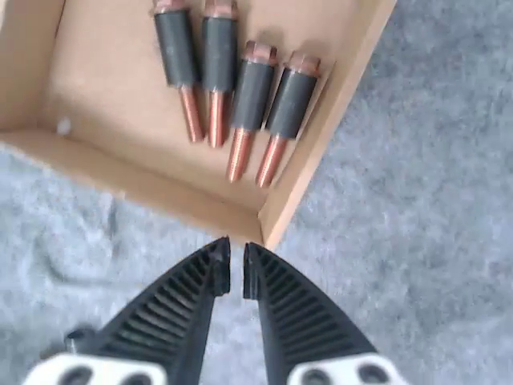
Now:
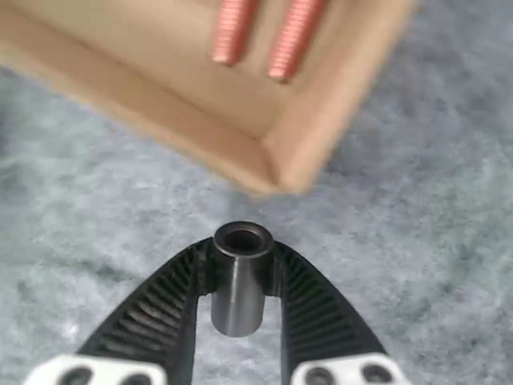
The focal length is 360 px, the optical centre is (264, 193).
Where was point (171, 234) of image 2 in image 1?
hidden
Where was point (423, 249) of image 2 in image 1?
[360, 267]
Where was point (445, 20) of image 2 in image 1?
[352, 142]
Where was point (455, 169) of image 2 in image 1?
[371, 221]
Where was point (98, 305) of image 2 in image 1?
hidden
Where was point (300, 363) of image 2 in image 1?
on the gripper
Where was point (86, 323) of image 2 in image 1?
hidden
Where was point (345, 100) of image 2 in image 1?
[293, 210]
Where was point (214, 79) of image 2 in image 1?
[228, 186]
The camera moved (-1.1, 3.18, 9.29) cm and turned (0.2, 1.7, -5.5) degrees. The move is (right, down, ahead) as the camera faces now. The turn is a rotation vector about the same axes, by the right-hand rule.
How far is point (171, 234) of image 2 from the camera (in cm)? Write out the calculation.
Match in image 1: hidden, so can't triangulate
Depth ≈ 13.5 cm
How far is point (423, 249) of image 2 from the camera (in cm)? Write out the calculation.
Match in image 1: (360, 267)
Lens distortion: small
Corrected for the turn = (360, 267) rotated by (-0.2, -1.7, 5.5) degrees = (341, 276)
Disparity in x = 341 - 423 = -82 px
Pixels from centre = 341 - 264 = 77 px
Depth = (focal length * move right - pixels from centre * move ahead) / disparity = (360 * (-1.1) - 77 * 9.29) / (-82) = (-396 - 715.33) / (-82) = -1111.33 / (-82) = 13.6 cm
